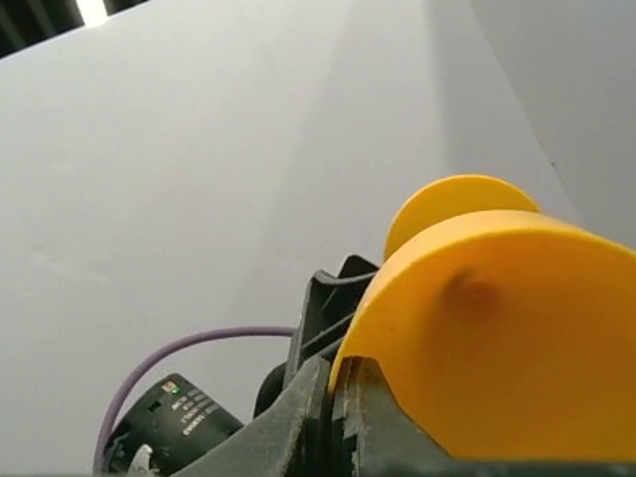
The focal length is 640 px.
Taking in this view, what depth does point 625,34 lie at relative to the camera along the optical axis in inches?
27.47

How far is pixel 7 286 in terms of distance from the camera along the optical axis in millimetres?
781

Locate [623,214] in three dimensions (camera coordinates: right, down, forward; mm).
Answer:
(407, -32, 822)

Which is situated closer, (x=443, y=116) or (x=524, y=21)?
(x=524, y=21)

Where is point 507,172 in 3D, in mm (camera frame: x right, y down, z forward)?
(267, -92, 893)

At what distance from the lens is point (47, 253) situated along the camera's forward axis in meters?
0.792

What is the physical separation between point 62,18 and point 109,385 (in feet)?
8.938

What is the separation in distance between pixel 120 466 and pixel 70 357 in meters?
0.508

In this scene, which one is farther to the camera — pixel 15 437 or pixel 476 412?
pixel 15 437

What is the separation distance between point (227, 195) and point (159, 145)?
0.103m

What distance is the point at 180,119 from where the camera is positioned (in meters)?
0.832

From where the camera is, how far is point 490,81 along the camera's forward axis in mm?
901

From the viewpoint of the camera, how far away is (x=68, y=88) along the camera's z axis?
0.817m

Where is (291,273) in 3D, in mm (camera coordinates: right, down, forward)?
(-33, 46, 832)

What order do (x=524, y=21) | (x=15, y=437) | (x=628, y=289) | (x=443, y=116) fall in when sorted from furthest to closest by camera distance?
1. (x=443, y=116)
2. (x=524, y=21)
3. (x=15, y=437)
4. (x=628, y=289)

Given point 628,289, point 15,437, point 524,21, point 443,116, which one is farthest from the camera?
point 443,116

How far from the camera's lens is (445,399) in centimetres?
17.9

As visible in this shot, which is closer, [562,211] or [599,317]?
[599,317]

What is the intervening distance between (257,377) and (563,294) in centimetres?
67.7

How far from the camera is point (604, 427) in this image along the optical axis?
0.161 meters

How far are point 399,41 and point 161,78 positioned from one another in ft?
1.044

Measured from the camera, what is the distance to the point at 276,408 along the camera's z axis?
0.104 metres

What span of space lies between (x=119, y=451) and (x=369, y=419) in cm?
25.4
